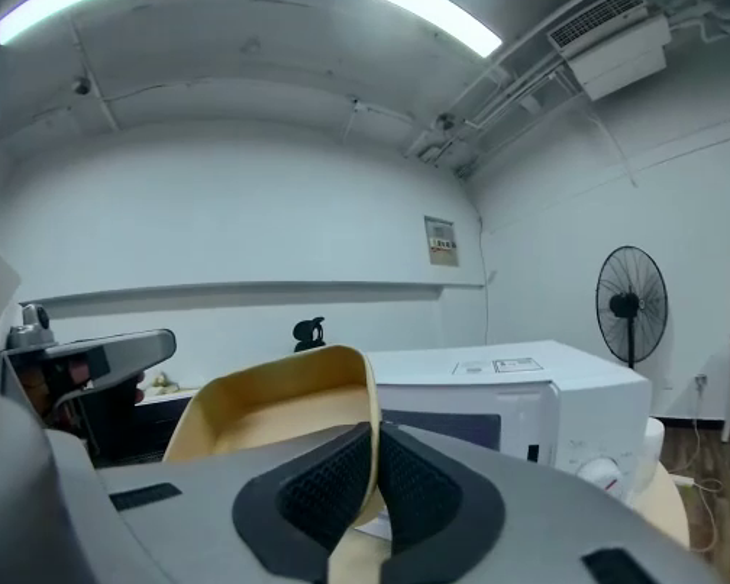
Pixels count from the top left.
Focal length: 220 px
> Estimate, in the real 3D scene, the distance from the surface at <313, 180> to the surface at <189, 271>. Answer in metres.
The distance is about 1.297 metres.
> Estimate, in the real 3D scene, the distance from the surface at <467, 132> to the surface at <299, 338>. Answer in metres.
The distance is about 2.851 metres.
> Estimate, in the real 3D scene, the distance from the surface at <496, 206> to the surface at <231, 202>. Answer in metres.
The distance is about 2.895 metres.
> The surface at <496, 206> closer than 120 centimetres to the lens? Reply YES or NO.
NO
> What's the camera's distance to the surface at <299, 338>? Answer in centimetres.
Its depth is about 158.4 centimetres.
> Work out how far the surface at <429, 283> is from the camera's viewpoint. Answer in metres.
Somewhere near 2.238 metres.
